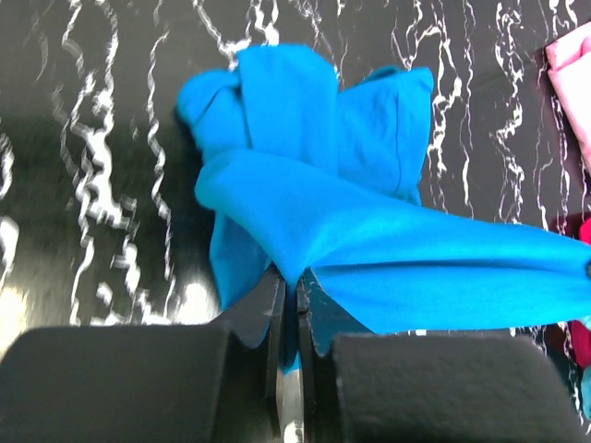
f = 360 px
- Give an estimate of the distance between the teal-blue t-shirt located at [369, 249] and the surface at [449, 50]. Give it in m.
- I'd say 0.329 metres.
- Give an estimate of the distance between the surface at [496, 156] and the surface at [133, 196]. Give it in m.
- I'd say 0.390 metres.
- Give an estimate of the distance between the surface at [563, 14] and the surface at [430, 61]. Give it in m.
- I'd say 0.273 metres.
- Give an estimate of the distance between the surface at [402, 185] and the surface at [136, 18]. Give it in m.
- I'd say 0.244 metres.
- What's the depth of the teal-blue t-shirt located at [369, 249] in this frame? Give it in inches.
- Its depth is about 6.5 inches.
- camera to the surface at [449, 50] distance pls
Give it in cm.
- 38.9 centimetres, roughly.
